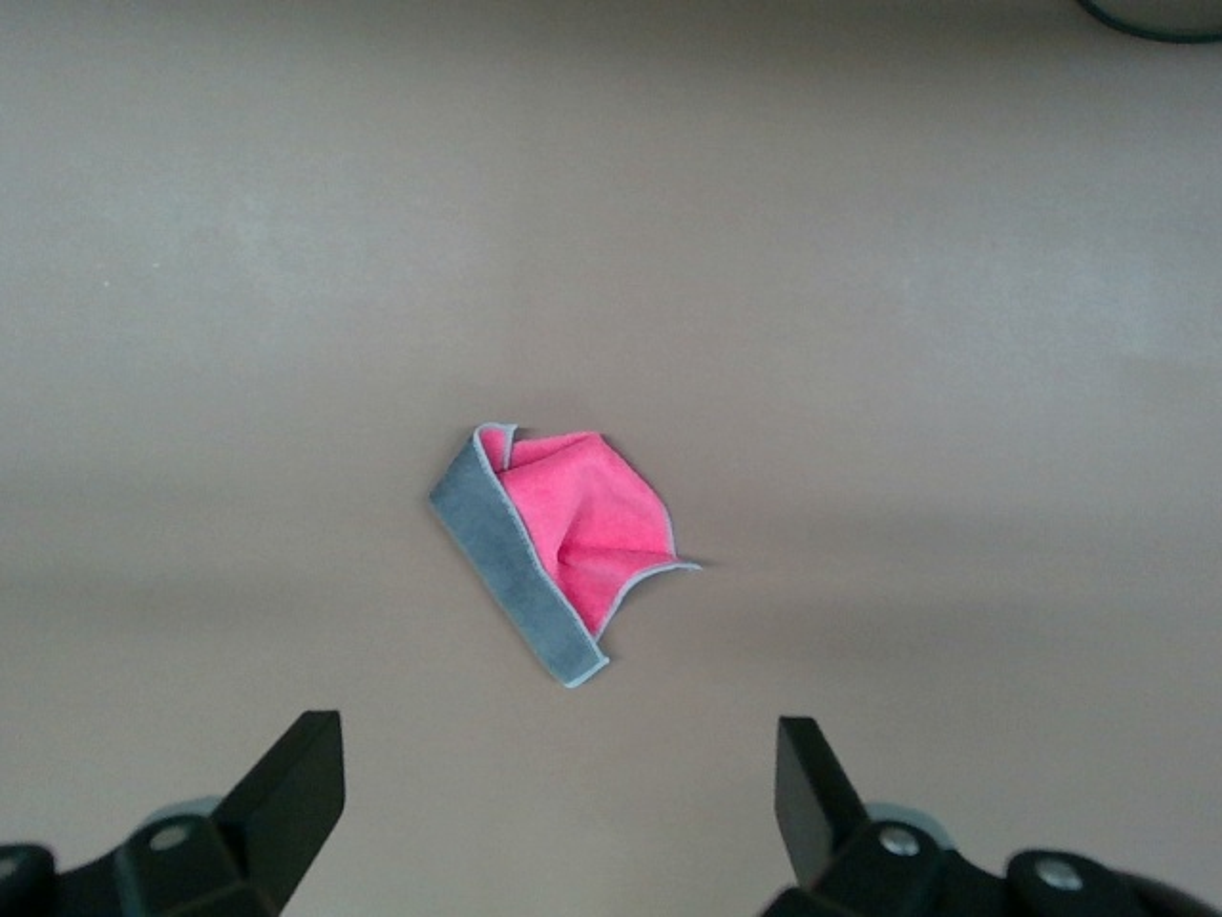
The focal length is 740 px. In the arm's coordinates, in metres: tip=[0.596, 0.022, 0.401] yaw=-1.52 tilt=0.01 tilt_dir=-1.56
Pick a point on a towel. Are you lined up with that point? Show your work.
Towel: pixel (554, 516)
Where the gripper would land: (591, 480)
Offset right in the picture ≈ -0.028 m
Offset up in the picture ≈ -0.026 m
Picture right, in the arm's axes = (cos(yaw), sin(yaw)) = (cos(-1.52), sin(-1.52)) = (0.051, -0.999)
Picture up, in the arm's axes = (-sin(yaw), cos(yaw)) = (0.999, 0.051)
Move = offset right × picture right + offset up × picture up = -0.028 × (0.051, -0.999) + (-0.026) × (0.999, 0.051) = (-0.027, 0.027) m
New position = tip + move = (0.596, 0.022) + (-0.027, 0.027) = (0.569, 0.049) m
Distance to move = √((-0.027)² + 0.027²) = 0.038 m
Lined up (within 0.02 m)? 0.038 ≥ 0.02, so no
